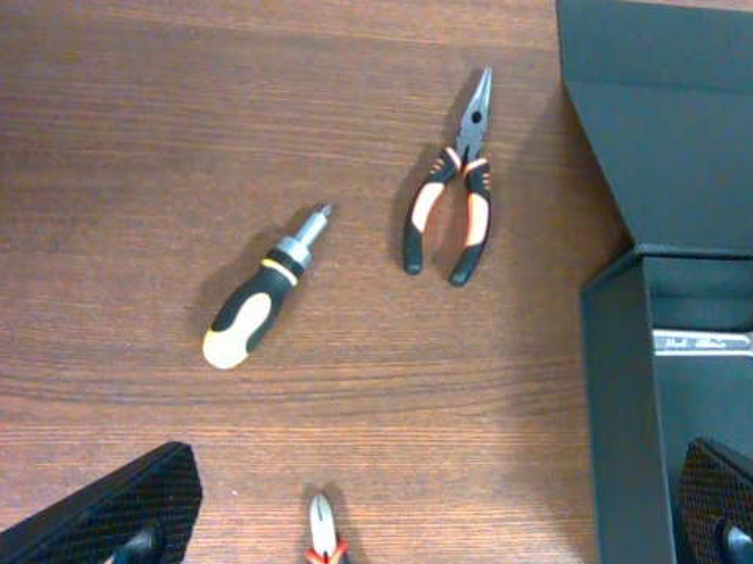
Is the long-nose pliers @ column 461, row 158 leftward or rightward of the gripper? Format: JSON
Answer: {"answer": "right"}
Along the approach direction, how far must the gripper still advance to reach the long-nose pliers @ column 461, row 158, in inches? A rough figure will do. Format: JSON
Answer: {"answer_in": 11}
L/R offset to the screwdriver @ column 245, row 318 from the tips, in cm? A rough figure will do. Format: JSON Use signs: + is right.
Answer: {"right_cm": -11}
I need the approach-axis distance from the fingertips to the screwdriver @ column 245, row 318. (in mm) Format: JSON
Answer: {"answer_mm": 182}
